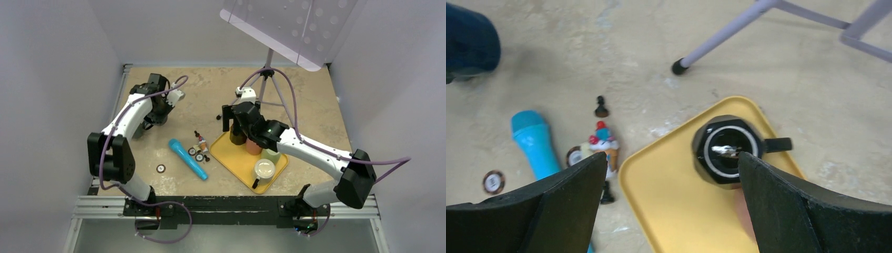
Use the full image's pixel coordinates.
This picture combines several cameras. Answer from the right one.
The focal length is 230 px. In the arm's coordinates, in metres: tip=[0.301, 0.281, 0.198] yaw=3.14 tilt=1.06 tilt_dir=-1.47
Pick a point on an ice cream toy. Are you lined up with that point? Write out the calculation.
Ice cream toy: at (603, 139)
Spot straight below the gripper: (693, 178)
Error right in the image: about -0.119 m
Error up in the image: about 0.051 m
Image right, in the arm's axes = (cos(yaw), sin(yaw)) = (cos(3.14), sin(3.14)) = (-1.000, 0.002)
Image up, in the arm's axes = (-sin(yaw), cos(yaw)) = (-0.002, -1.000)
Move = error right * image right + error up * image up = -0.119 * (-1.000, 0.002) + 0.051 * (-0.002, -1.000) = (0.119, -0.051) m
Target = tip + move = (0.301, 0.281) + (0.119, -0.051) = (0.420, 0.230) m
Distance to move = sqrt(0.119^2 + (-0.051)^2) = 0.129 m
Lined up (within 0.02 m)? 0.129 >= 0.02, so no
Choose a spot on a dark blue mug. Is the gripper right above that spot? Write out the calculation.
Dark blue mug: at (469, 40)
Spot straight below the gripper: (693, 178)
Error right in the image: about -0.245 m
Error up in the image: about 0.154 m
Image right, in the arm's axes = (cos(yaw), sin(yaw)) = (cos(3.14), sin(3.14)) = (-1.000, 0.002)
Image up, in the arm's axes = (-sin(yaw), cos(yaw)) = (-0.002, -1.000)
Move = error right * image right + error up * image up = -0.245 * (-1.000, 0.002) + 0.154 * (-0.002, -1.000) = (0.245, -0.154) m
Target = tip + move = (0.301, 0.281) + (0.245, -0.154) = (0.546, 0.127) m
Distance to move = sqrt(0.245^2 + (-0.154)^2) = 0.289 m
Lined up (within 0.02 m)? 0.289 >= 0.02, so no
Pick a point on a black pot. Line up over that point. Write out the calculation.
Black pot: at (725, 148)
Spot straight below the gripper: (693, 178)
Error right in the image: about 0.039 m
Error up in the image: about 0.023 m
Image right, in the arm's axes = (cos(yaw), sin(yaw)) = (cos(3.14), sin(3.14)) = (-1.000, 0.002)
Image up, in the arm's axes = (-sin(yaw), cos(yaw)) = (-0.002, -1.000)
Move = error right * image right + error up * image up = 0.039 * (-1.000, 0.002) + 0.023 * (-0.002, -1.000) = (-0.039, -0.023) m
Target = tip + move = (0.301, 0.281) + (-0.039, -0.023) = (0.262, 0.258) m
Distance to move = sqrt((-0.039)^2 + (-0.023)^2) = 0.045 m
Lined up before the move (within 0.02 m)? 0.045 >= 0.02, so no
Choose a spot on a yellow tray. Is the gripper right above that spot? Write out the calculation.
Yellow tray: at (666, 211)
Spot straight below the gripper: (693, 178)
Error right in the image: about -0.039 m
Error up in the image: about -0.045 m
Image right, in the arm's axes = (cos(yaw), sin(yaw)) = (cos(3.14), sin(3.14)) = (-1.000, 0.002)
Image up, in the arm's axes = (-sin(yaw), cos(yaw)) = (-0.002, -1.000)
Move = error right * image right + error up * image up = -0.039 * (-1.000, 0.002) + (-0.045) * (-0.002, -1.000) = (0.039, 0.045) m
Target = tip + move = (0.301, 0.281) + (0.039, 0.045) = (0.340, 0.326) m
Distance to move = sqrt(0.039^2 + 0.045^2) = 0.060 m
Lined up (within 0.02 m)? 0.060 >= 0.02, so no
